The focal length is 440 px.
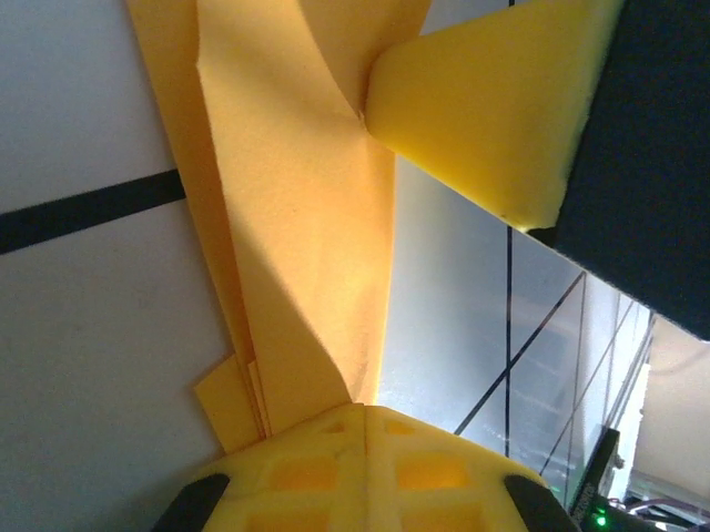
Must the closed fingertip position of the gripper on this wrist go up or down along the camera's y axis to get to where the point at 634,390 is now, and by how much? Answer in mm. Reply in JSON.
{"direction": "down", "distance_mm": 106}

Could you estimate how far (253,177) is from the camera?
0.218 ft

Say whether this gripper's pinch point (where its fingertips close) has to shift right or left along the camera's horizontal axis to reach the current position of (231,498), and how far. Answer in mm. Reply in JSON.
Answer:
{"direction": "left", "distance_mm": 18}

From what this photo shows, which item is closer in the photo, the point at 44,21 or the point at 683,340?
the point at 44,21

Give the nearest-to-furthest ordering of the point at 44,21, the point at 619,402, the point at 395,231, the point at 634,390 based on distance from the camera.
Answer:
the point at 44,21 < the point at 395,231 < the point at 619,402 < the point at 634,390

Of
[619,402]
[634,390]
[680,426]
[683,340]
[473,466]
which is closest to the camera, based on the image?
[473,466]

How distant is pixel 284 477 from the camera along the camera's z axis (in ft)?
0.230

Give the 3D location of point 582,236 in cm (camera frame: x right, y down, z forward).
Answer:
(3.3, -0.5, 6.3)

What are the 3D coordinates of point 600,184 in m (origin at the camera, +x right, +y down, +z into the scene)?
(0.034, -0.012, 0.060)

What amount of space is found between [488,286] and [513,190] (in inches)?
3.26

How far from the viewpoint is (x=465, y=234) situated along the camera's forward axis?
12.3 cm

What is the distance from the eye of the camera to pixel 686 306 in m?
0.065

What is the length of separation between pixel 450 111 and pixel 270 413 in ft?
0.195

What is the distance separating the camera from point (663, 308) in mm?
65

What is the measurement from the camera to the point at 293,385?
8.0 centimetres

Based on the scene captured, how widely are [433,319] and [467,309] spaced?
20mm

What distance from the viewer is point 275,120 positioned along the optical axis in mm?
68

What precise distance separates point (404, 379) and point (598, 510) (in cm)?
33.3

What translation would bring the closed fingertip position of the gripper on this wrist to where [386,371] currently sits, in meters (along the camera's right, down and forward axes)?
(0.007, -0.009, 0.012)

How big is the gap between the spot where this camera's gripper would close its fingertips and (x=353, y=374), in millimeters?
12

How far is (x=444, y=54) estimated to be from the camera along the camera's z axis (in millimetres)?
68

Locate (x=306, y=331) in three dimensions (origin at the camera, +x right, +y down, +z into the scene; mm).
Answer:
(-8, 12, 80)

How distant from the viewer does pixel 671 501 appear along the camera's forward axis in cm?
60.7

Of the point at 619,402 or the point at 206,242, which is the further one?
the point at 619,402

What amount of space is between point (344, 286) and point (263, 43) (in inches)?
1.74

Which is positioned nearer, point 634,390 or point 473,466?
point 473,466

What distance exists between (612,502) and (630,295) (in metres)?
0.393
